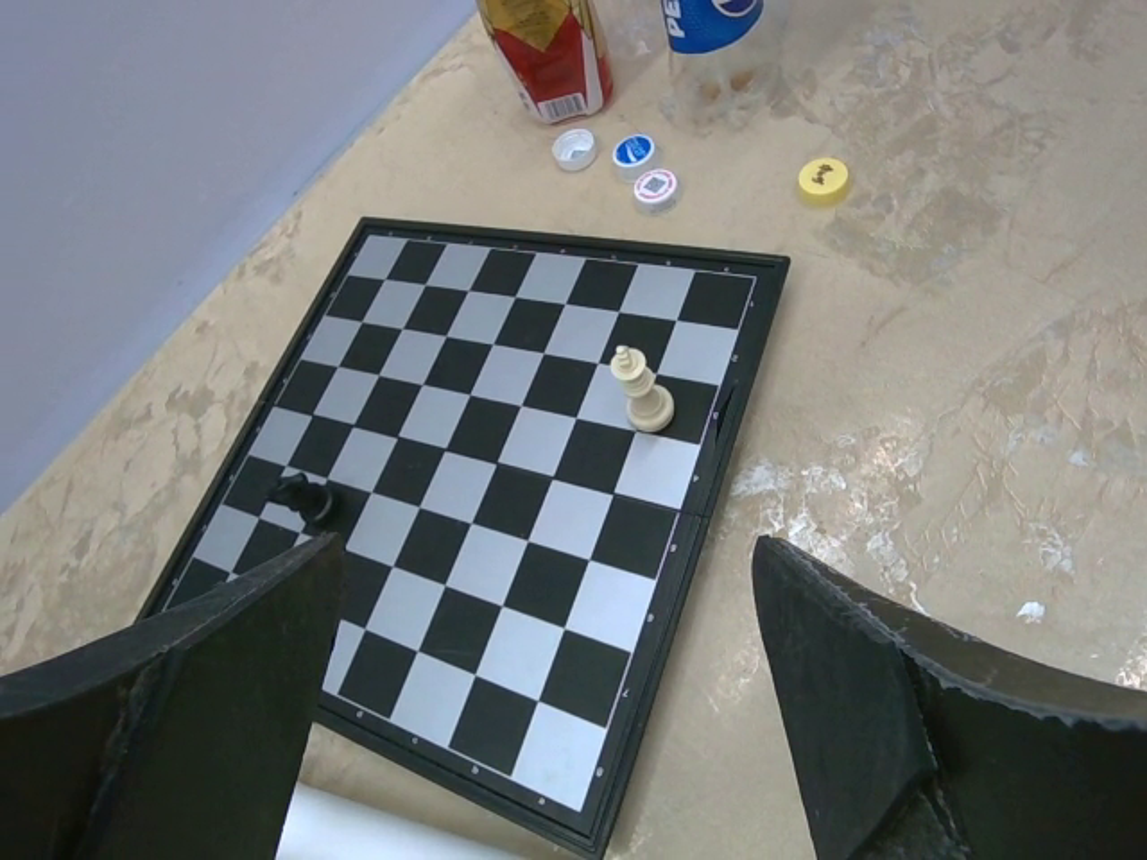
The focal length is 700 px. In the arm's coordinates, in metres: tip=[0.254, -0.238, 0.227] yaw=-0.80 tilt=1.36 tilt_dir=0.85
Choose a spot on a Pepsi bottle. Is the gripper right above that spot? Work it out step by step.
Pepsi bottle: pixel (723, 40)
Where the gripper would land: (712, 694)
Error right in the picture ≈ 0.051 m
Error up in the picture ≈ 0.354 m
Picture right, in the arm's axes = (cos(yaw), sin(yaw)) = (cos(-0.80), sin(-0.80)) = (0.697, -0.717)
Picture up, in the arm's axes = (-sin(yaw), cos(yaw)) = (0.717, 0.697)
Move = error right × picture right + error up × picture up = 0.051 × (0.697, -0.717) + 0.354 × (0.717, 0.697) = (0.289, 0.210) m
Goal = tip + move = (0.254, -0.238) + (0.289, 0.210) = (0.543, -0.028) m
Distance to move = √(0.289² + 0.210²) = 0.357 m
Lined up (within 0.02 m)? 0.357 ≥ 0.02, so no
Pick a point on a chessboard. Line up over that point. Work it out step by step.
Chessboard: pixel (524, 533)
Where the gripper would land: (712, 694)
Error right in the picture ≈ -0.087 m
Error up in the picture ≈ 0.081 m
Picture right, in the arm's axes = (cos(yaw), sin(yaw)) = (cos(-0.80), sin(-0.80)) = (0.697, -0.717)
Picture up, in the arm's axes = (-sin(yaw), cos(yaw)) = (0.717, 0.697)
Move = error right × picture right + error up × picture up = -0.087 × (0.697, -0.717) + 0.081 × (0.717, 0.697) = (-0.003, 0.119) m
Goal = tip + move = (0.254, -0.238) + (-0.003, 0.119) = (0.251, -0.119) m
Distance to move = √((-0.003)² + 0.119²) = 0.119 m
Lined up already (within 0.02 m)? 0.119 ≥ 0.02, so no
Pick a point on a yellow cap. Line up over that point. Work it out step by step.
Yellow cap: pixel (821, 180)
Where the gripper would land: (712, 694)
Error right in the picture ≈ 0.095 m
Error up in the picture ≈ 0.287 m
Picture right, in the arm's axes = (cos(yaw), sin(yaw)) = (cos(-0.80), sin(-0.80)) = (0.697, -0.717)
Picture up, in the arm's axes = (-sin(yaw), cos(yaw)) = (0.717, 0.697)
Move = error right × picture right + error up × picture up = 0.095 × (0.697, -0.717) + 0.287 × (0.717, 0.697) = (0.272, 0.132) m
Goal = tip + move = (0.254, -0.238) + (0.272, 0.132) = (0.526, -0.106) m
Distance to move = √(0.272² + 0.132²) = 0.302 m
Lined up already (within 0.02 m)? 0.302 ≥ 0.02, so no
